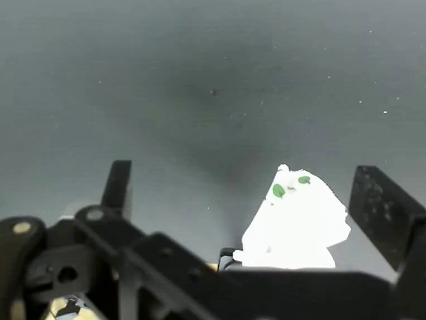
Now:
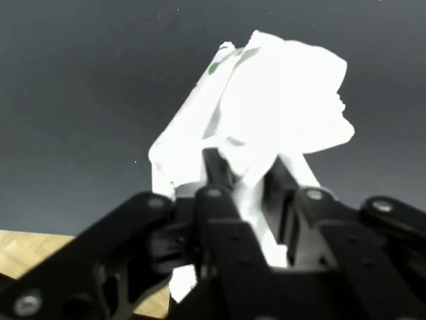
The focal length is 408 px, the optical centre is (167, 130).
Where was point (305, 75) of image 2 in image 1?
[323, 212]
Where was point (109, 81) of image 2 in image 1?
[194, 155]
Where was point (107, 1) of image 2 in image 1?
[197, 107]
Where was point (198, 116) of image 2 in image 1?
[271, 224]
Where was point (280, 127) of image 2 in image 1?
[310, 236]
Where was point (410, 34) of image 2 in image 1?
[406, 134]
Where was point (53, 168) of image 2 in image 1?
[148, 209]
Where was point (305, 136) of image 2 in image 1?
[323, 239]
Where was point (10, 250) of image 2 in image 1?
hidden
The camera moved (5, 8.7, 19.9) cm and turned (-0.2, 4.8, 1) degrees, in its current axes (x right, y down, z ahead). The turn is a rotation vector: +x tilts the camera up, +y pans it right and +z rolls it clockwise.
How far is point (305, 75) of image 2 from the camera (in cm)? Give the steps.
In image 1: (323, 212)
Lens distortion: small
Corrected for the turn = (323, 212) rotated by (0.2, -4.8, -1) degrees = (286, 206)
Shift in y = 206 - 75 = 131 px
Pixels from centre = 206 - 130 = 76 px
Depth = (focal length * move down - pixels from centre * move ahead) / shift = (408 * 8.7 - 76 * 19.9) / 131 = (3549.6 - 1512.4) / 131 = 2037.2 / 131 = 15.6 cm
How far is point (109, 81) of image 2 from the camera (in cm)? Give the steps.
In image 1: (194, 155)
Lens distortion: small
Corrected for the turn = (194, 155) rotated by (0.2, -4.8, -1) degrees = (160, 153)
Shift in y = 153 - 81 = 72 px
Pixels from centre = 153 - 130 = 23 px
Depth = (focal length * move down - pixels from centre * move ahead) / shift = (408 * 8.7 - 23 * 19.9) / 72 = (3549.6 - 457.7) / 72 = 3091.9 / 72 = 42.9 cm
